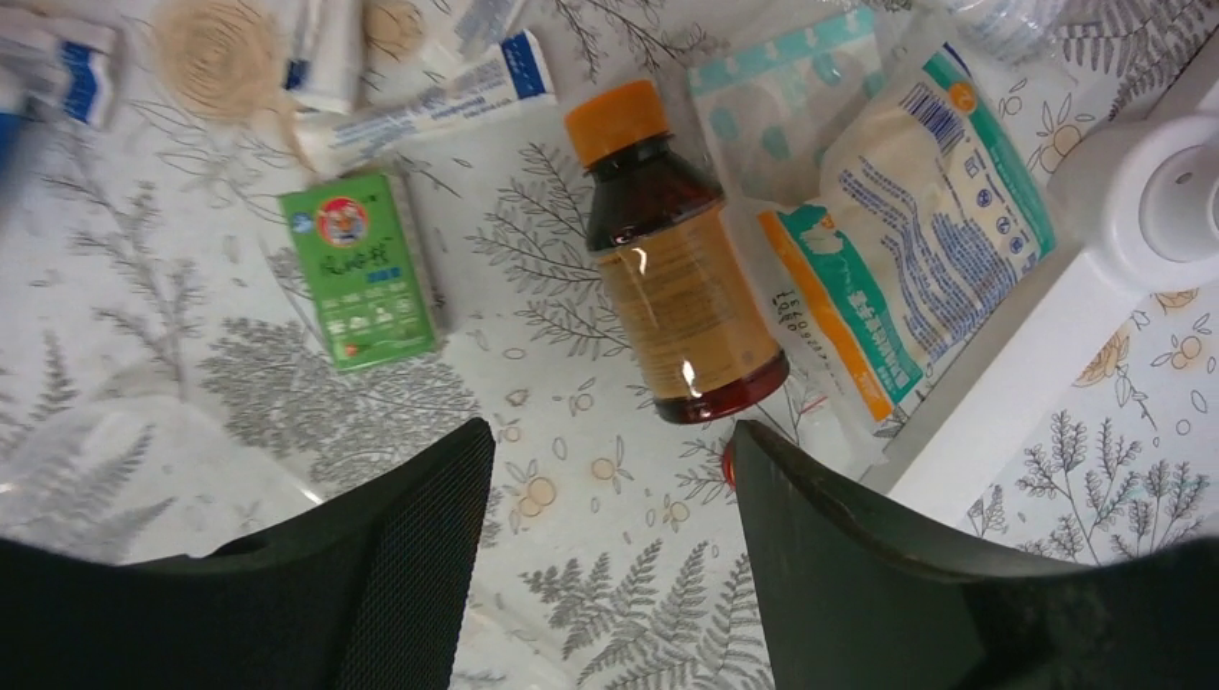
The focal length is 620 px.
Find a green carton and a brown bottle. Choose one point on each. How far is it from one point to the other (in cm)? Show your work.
Green carton: at (361, 262), depth ≈ 19.1 cm
Brown bottle: at (713, 360), depth ≈ 17.9 cm
Offset in the image plane ≈ 11.0 cm
Depth offset = 19.1 − 17.9 = 1.2 cm
Straight-line distance = √(offset in the image plane² + depth offset²) = √(11.0² + 1.2²) = 11.1 cm
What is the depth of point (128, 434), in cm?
21.5
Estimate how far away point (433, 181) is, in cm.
20.7
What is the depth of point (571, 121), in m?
0.18
